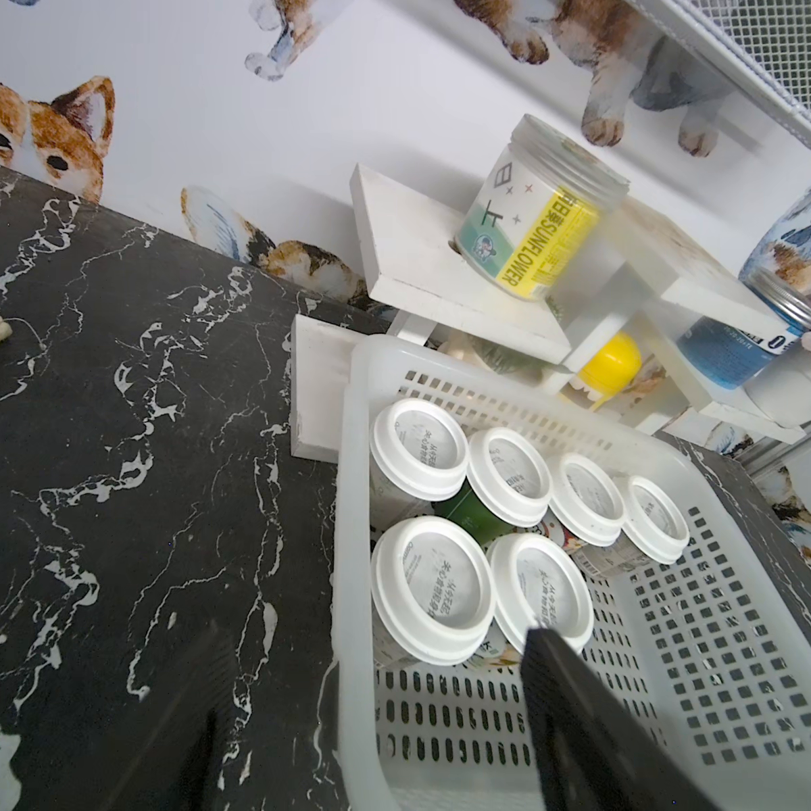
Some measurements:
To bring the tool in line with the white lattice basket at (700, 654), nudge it right.
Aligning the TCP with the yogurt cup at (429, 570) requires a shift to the right.
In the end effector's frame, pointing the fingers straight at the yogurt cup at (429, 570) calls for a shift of 25 mm right and 100 mm down.
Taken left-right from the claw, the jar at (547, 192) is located 102 mm right.
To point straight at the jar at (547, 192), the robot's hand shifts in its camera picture up.
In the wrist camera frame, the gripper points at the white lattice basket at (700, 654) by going down.
